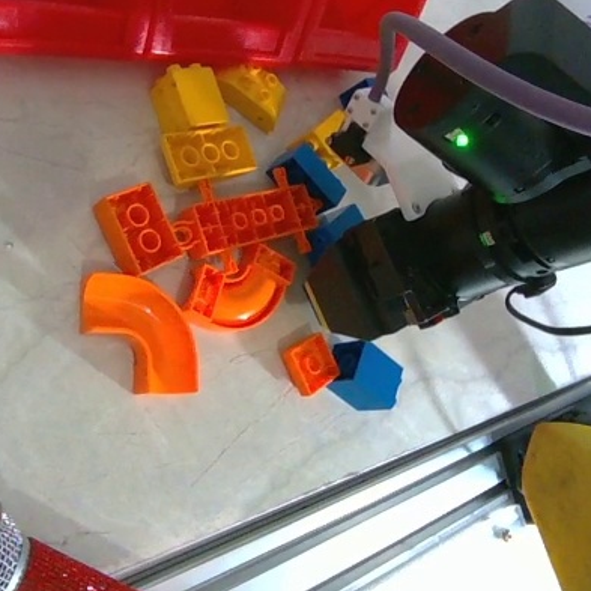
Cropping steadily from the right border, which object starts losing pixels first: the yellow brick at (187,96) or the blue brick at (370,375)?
the blue brick
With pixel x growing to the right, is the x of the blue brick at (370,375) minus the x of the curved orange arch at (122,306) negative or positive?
positive
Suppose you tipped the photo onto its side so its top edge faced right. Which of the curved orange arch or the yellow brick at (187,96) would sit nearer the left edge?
the curved orange arch
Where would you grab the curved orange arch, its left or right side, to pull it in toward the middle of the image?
right
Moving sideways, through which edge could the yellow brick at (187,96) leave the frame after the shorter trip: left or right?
left
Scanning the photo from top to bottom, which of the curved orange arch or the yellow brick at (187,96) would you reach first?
the yellow brick
